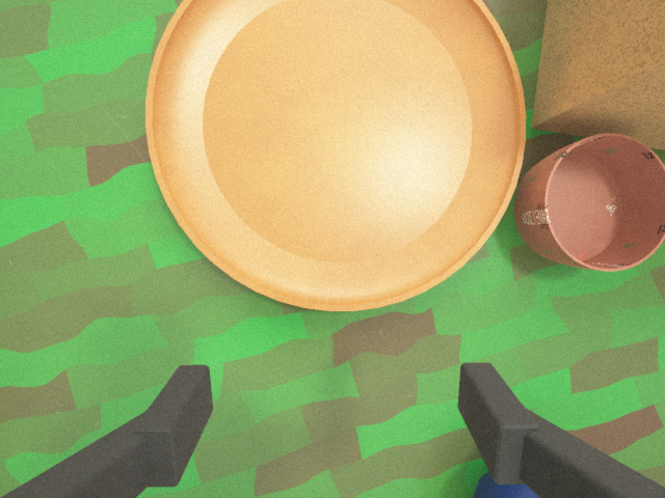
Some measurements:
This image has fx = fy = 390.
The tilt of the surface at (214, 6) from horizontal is 26°.
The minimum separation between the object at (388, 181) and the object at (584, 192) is 0.5cm.
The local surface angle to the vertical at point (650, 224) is 3°.
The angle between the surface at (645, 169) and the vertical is 2°.
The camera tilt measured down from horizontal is 85°.
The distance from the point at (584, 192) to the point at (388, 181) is 9.3cm.
